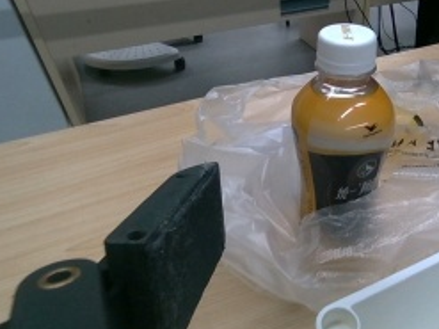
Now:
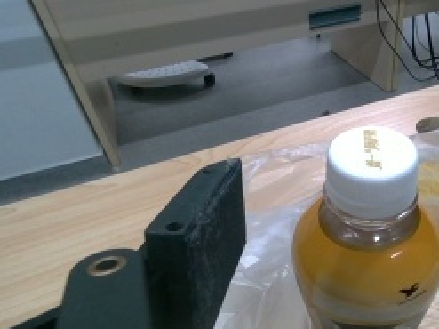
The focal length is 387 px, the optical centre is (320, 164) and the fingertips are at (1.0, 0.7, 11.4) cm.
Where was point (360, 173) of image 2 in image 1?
[340, 42]
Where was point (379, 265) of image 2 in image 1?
[351, 110]
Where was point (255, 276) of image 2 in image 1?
[259, 149]
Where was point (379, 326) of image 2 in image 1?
[351, 155]
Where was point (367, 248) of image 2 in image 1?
[343, 97]
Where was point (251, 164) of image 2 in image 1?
[245, 91]
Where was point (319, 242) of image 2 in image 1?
[311, 100]
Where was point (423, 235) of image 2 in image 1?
[380, 97]
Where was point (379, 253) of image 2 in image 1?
[351, 101]
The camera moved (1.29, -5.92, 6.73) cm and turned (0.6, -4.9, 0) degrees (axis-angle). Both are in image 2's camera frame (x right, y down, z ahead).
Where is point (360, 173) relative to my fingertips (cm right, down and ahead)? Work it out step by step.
In image 1: (340, 42)
Lens distortion: small
With the camera's turn undone = (340, 42) rotated by (-0.6, 4.9, 0) degrees = (373, 45)
Parallax in y = 45 - 173 = -128 px
Pixels from centre = 45 - 164 = -119 px
Depth = (focal length · move down - pixels from centre · move ahead) / parallax = (387 · (-5.92) - (-119) · 6.73) / (-128) = (-2291.04 - (-800.87)) / (-128) = -1490.17 / (-128) = 11.6 cm
Right of the camera = (x - centre x) · depth / focal length = (360 - 320) · 11.6 / 387 = 1.2 cm
Down from the camera = (y - centre y) · depth / focal length = (173 - 164) · 11.6 / 387 = 0.3 cm
From the fingertips = (right, down, depth) - fingertips = (1.2, 0.3, 11.6) - (1.0, 0.7, 11.4) = (0.2, -0.4, 0.2) cm
Would the fingertips close on that exact spot? yes
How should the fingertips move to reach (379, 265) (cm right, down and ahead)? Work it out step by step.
In image 1: (351, 110)
Lens distortion: small
With the camera's turn undone = (351, 110) rotated by (-0.6, 4.9, 0) degrees = (385, 114)
Parallax in y = 114 - 265 = -151 px
Pixels from centre = 114 - 164 = -50 px
Depth = (focal length · move down - pixels from centre · move ahead) / parallax = (387 · (-5.92) - (-50) · 6.73) / (-151) = (-2291.04 - (-336.5)) / (-151) = -1954.54 / (-151) = 12.9 cm
Right of the camera = (x - centre x) · depth / focal length = (379 - 320) · 12.9 / 387 = 2.0 cm
Down from the camera = (y - centre y) · depth / focal length = (265 - 164) · 12.9 / 387 = 3.4 cm
From the fingertips = (right, down, depth) - fingertips = (2.0, 3.4, 12.9) - (1.0, 0.7, 11.4) = (1.0, 2.7, 1.5) cm
Would the fingertips close on that exact spot? no
